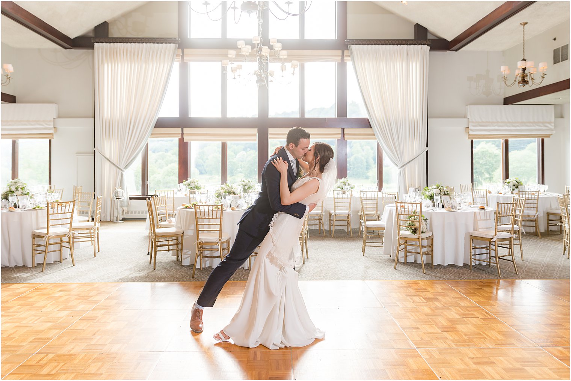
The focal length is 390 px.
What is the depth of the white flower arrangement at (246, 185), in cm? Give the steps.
Edges: (239, 185), (256, 185)
Physical size ~ 29.5 cm
Size in the image = 256 - 239 = 17 px
Distance = focal length * physical size / size in the image = 390 * 29.5 / 17 = 676.8 cm
